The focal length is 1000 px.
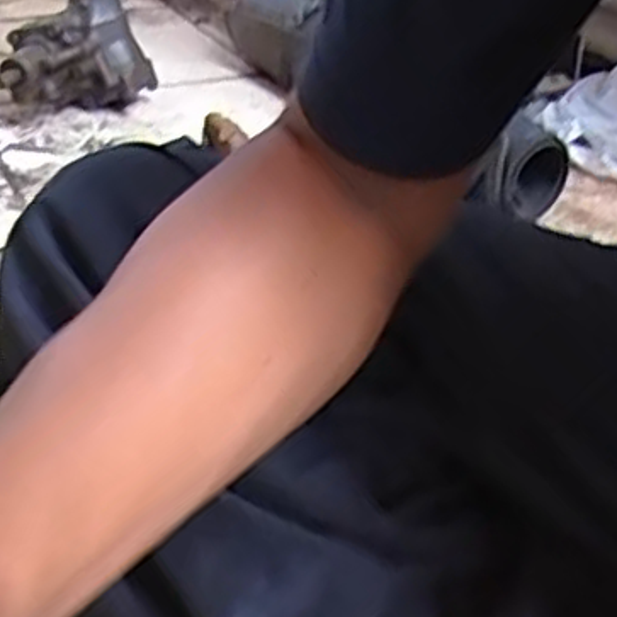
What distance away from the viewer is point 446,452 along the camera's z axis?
0.419 m

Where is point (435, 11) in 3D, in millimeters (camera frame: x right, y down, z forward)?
(42, -98, 326)

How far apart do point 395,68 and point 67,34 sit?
912 millimetres

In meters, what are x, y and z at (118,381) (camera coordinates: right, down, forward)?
(-0.057, 0.022, 0.301)

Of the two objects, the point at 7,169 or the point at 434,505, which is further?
the point at 7,169

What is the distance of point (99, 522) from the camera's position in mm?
273

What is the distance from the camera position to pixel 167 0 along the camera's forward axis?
1715mm

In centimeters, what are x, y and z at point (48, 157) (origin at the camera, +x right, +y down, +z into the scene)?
(-29.3, -17.0, 111.1)

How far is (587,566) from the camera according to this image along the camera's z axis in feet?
1.310

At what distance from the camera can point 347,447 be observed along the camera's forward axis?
398 mm

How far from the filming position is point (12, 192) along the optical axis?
1.028 metres

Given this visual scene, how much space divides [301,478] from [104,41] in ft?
3.018

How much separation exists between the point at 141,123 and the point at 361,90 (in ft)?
2.977

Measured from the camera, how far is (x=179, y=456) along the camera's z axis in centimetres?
30.2

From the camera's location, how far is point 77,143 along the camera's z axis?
1.141 metres

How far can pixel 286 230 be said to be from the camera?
35.8 cm

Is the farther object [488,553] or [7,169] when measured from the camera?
[7,169]

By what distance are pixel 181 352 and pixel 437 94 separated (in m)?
0.125

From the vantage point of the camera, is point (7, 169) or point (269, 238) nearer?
point (269, 238)

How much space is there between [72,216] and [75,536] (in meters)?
0.231

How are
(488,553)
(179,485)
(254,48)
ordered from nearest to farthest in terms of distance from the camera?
(179,485)
(488,553)
(254,48)

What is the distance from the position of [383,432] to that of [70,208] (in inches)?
7.14

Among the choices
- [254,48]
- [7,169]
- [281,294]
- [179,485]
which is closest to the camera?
[179,485]
